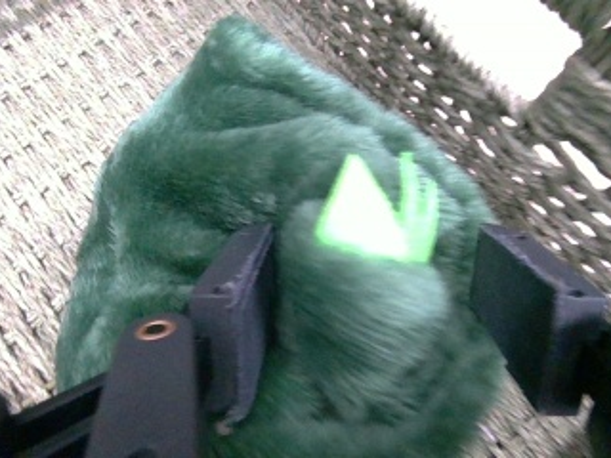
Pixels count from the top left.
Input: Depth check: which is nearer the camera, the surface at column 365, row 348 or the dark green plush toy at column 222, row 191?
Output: surface at column 365, row 348
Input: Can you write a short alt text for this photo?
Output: Dark gripper fingers around a fuzzy green item on a woven surface.
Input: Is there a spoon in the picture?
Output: No, there is no spoon in view.
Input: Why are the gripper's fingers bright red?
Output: They aren't red; they're dark, almost black.
